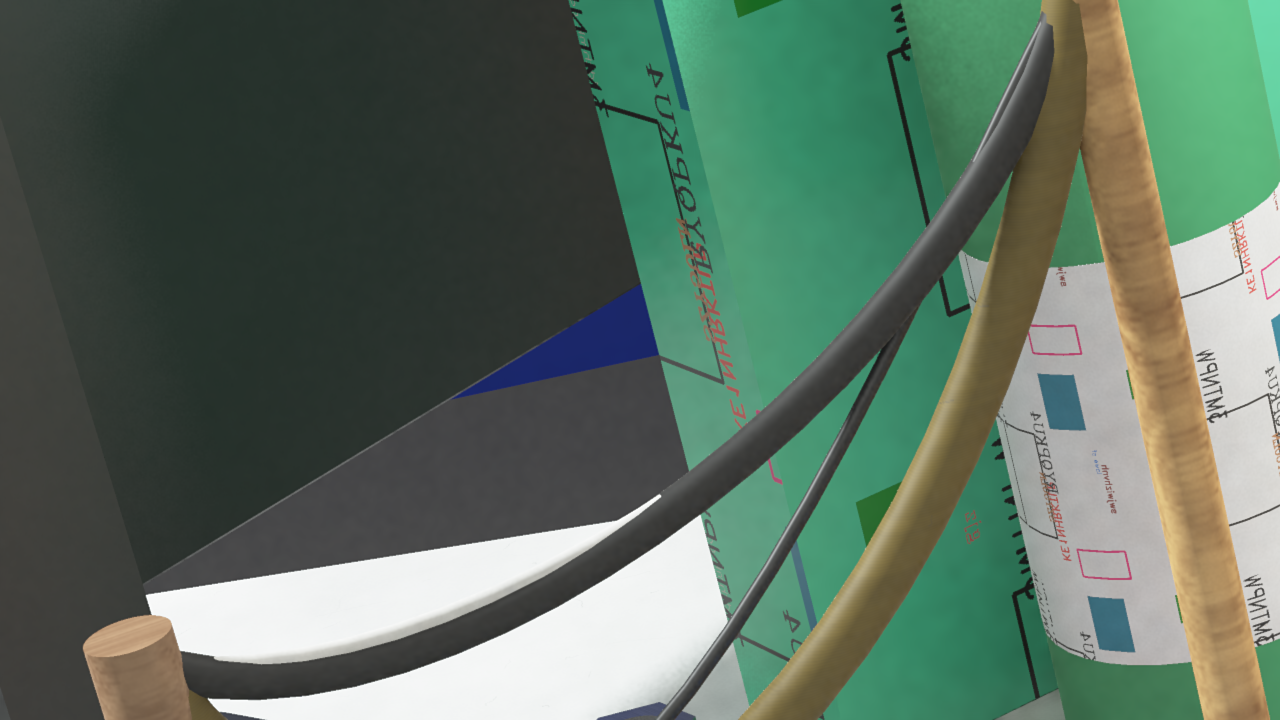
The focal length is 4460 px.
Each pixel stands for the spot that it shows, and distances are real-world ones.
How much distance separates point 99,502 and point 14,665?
51mm

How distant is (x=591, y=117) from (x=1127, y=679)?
0.973ft

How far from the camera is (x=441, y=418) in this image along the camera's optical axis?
11.900ft

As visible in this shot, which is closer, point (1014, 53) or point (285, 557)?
point (1014, 53)

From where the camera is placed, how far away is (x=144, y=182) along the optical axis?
1.263 m

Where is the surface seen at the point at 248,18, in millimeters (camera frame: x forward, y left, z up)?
(1287, 113, 99)

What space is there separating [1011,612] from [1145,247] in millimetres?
370

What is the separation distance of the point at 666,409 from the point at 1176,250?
2385 millimetres

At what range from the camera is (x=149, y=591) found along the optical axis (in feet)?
11.233

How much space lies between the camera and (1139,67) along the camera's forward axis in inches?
44.26

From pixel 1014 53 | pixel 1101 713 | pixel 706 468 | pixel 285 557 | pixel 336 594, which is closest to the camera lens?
pixel 706 468

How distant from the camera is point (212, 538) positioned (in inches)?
50.78

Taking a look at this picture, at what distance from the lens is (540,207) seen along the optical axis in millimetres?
1378

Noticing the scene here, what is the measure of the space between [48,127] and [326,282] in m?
0.115

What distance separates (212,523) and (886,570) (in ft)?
1.369

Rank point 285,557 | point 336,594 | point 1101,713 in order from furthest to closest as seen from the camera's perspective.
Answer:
point 285,557, point 336,594, point 1101,713

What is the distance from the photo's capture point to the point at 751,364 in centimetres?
120.7

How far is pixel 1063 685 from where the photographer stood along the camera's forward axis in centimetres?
121.7

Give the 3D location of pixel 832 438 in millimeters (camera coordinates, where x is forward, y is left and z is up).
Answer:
(1223, -53, -22)

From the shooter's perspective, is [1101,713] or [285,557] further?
[285,557]

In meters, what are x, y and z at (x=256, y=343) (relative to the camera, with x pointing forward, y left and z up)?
(1.297, 0.112, 0.005)

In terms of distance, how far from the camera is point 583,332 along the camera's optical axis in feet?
11.938
